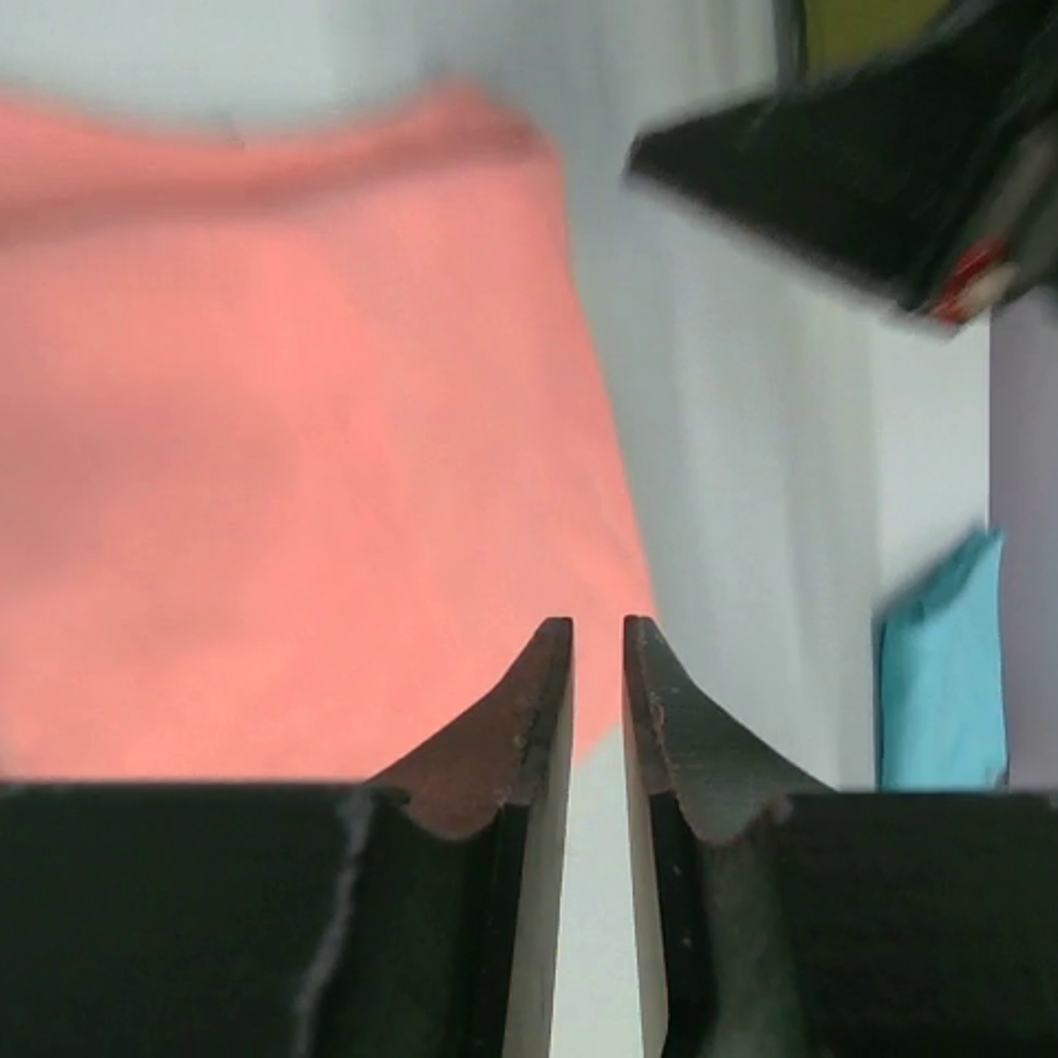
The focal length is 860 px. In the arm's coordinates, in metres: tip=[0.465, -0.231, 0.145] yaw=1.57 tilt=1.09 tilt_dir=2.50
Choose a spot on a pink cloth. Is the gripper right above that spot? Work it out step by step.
Pink cloth: at (256, 463)
Going straight down, the gripper lands at: (246, 575)
Offset right in the picture ≈ 0.004 m
Offset up in the picture ≈ 0.031 m
Picture right, in the arm's axes = (cos(yaw), sin(yaw)) = (cos(1.57), sin(1.57)) = (0.001, 1.000)
Picture up, in the arm's axes = (-sin(yaw), cos(yaw)) = (-1.000, 0.001)
Move = offset right × picture right + offset up × picture up = 0.004 × (0.001, 1.000) + 0.031 × (-1.000, 0.001) = (-0.031, 0.004) m
Goal = tip + move = (0.465, -0.231) + (-0.031, 0.004) = (0.434, -0.227) m
Distance to move = √((-0.031)² + 0.004²) = 0.031 m
Lined up (within 0.02 m)? 0.031 ≥ 0.02, so no
